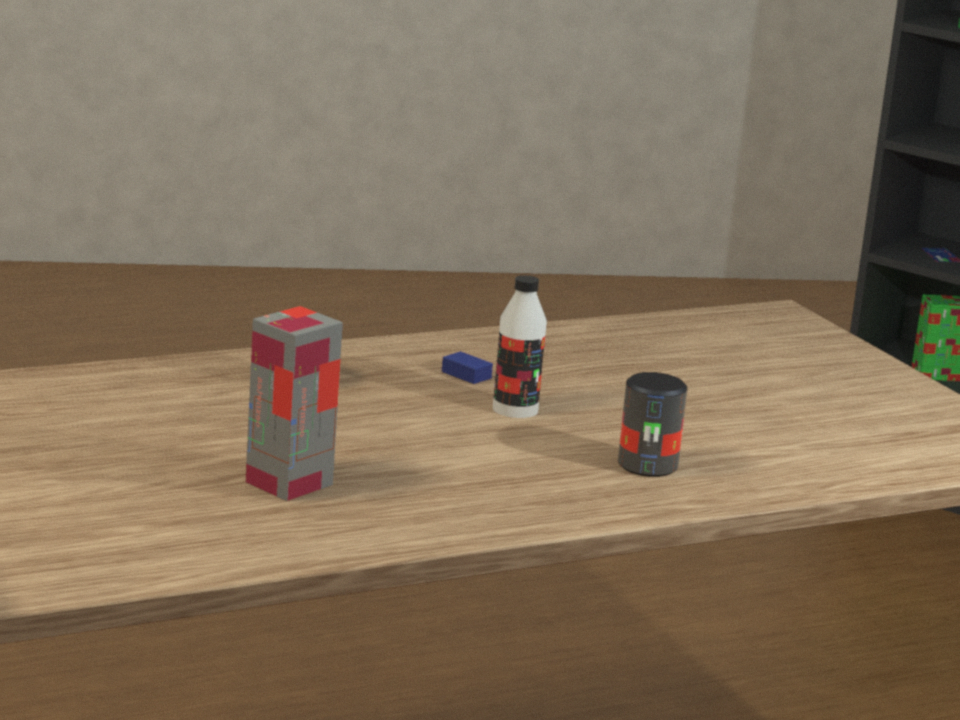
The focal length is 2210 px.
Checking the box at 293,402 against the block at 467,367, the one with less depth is the box.
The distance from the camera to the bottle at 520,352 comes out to 2.8 meters.
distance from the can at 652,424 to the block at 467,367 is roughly 0.4 meters
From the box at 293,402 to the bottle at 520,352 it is 0.4 meters.
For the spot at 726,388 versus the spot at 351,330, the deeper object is the spot at 351,330.
